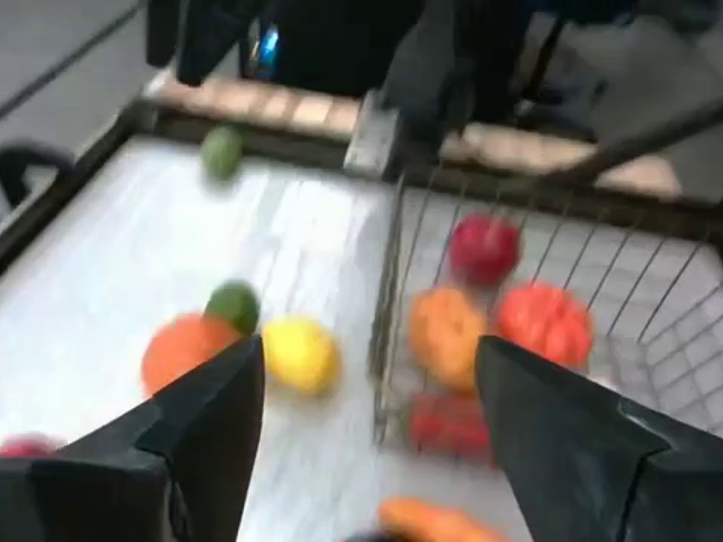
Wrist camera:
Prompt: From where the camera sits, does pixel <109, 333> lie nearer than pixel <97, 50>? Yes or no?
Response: Yes.

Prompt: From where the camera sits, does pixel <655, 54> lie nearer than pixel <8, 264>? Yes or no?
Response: No.

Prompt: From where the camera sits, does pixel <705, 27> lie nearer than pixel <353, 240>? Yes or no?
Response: No.

